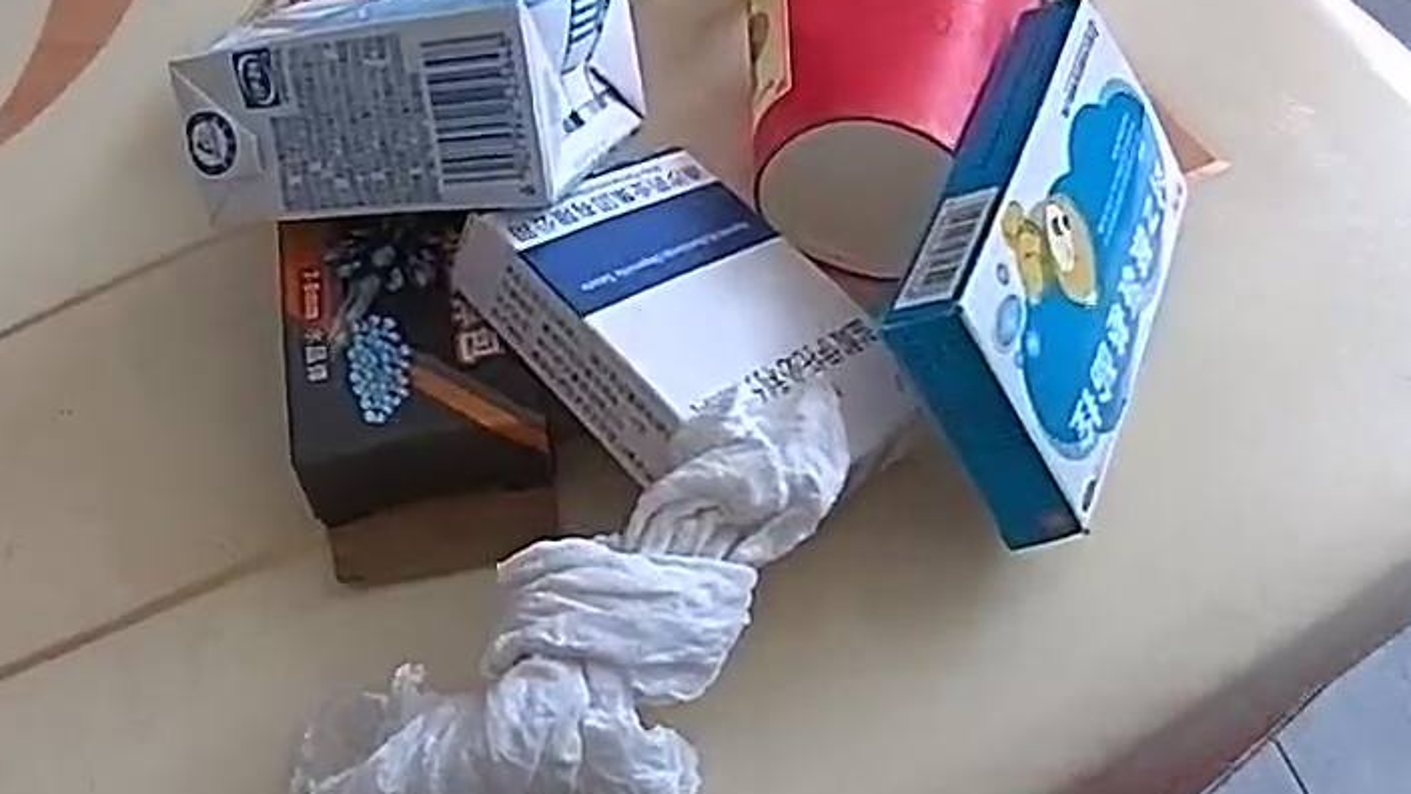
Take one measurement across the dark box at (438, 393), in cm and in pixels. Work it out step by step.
Actual size ≈ 5.2 cm
Endpoints: (288, 405), (542, 386)
Apparent size = sqrt((542 - 288)^2 + (405 - 386)^2) = 255 px
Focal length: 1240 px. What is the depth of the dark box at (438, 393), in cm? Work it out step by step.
Distance = focal length * actual size / apparent size = 1240 * 5.2 / 255 = 25.3 cm
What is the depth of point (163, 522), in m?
0.266
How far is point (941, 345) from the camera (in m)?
0.209
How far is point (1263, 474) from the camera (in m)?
0.251
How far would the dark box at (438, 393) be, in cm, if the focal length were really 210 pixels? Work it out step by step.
Distance = focal length * actual size / apparent size = 210 * 5.2 / 255 = 4.3 cm
